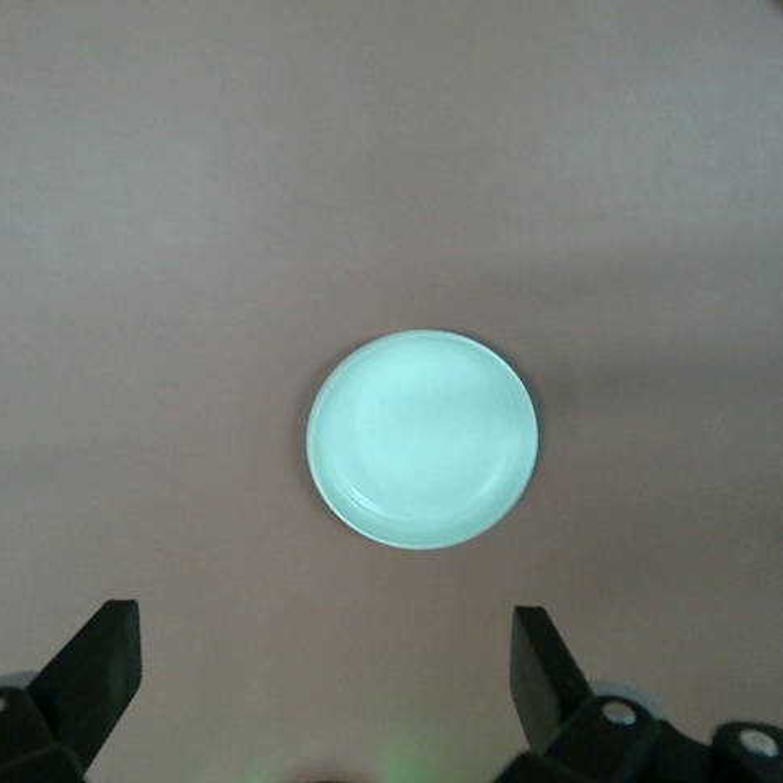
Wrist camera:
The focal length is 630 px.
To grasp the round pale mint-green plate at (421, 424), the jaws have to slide right.
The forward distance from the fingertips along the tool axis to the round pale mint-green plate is 40.6 centimetres.
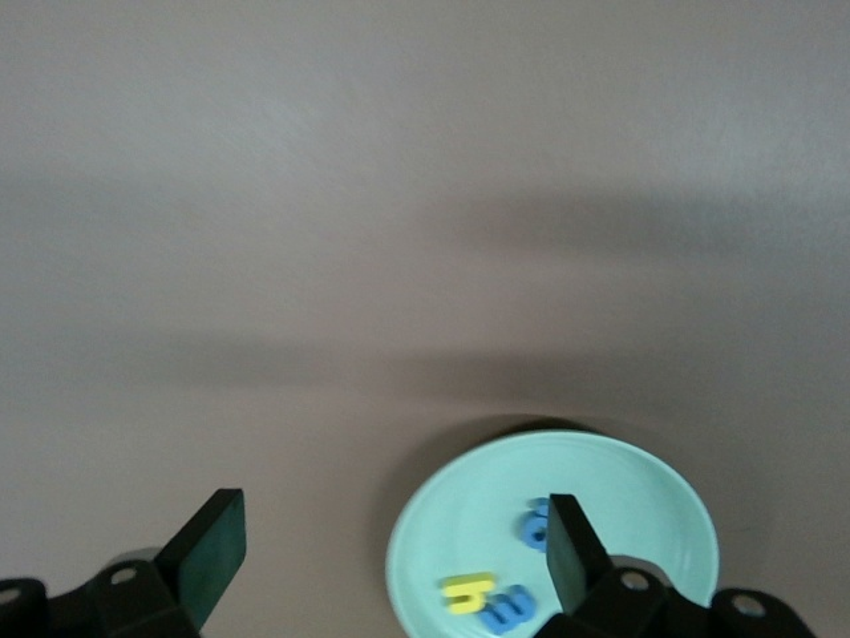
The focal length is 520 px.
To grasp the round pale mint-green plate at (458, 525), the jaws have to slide right.
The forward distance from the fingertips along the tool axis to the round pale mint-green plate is 16.4 centimetres.
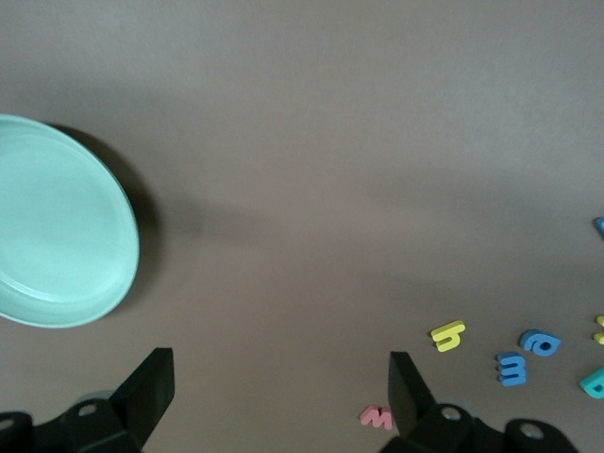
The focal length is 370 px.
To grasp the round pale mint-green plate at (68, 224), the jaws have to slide left.
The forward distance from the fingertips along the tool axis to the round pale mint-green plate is 18.4 centimetres.
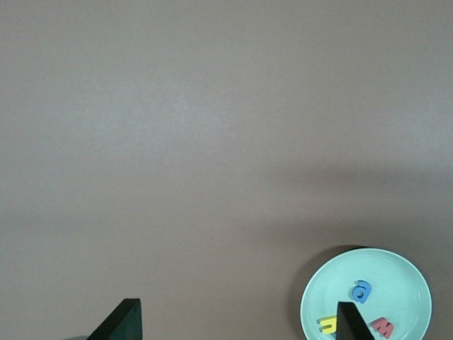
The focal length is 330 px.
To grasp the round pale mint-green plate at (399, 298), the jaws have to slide right.
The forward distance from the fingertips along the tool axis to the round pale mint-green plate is 34.7 centimetres.
